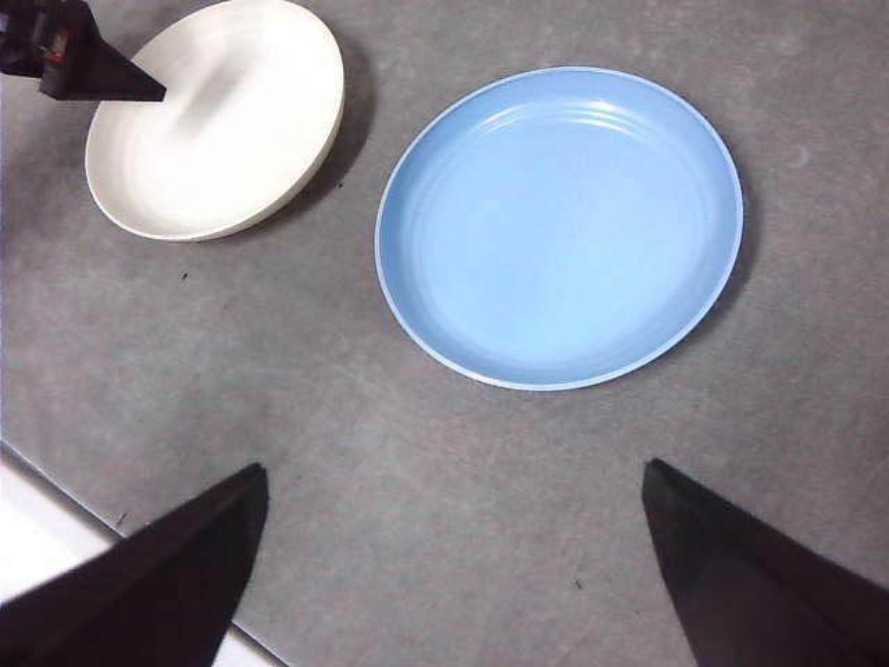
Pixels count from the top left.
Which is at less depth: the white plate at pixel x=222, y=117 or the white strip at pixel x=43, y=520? white strip
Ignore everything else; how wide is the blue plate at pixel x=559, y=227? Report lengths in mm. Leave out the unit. 199
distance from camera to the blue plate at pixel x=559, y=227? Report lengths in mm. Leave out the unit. 365
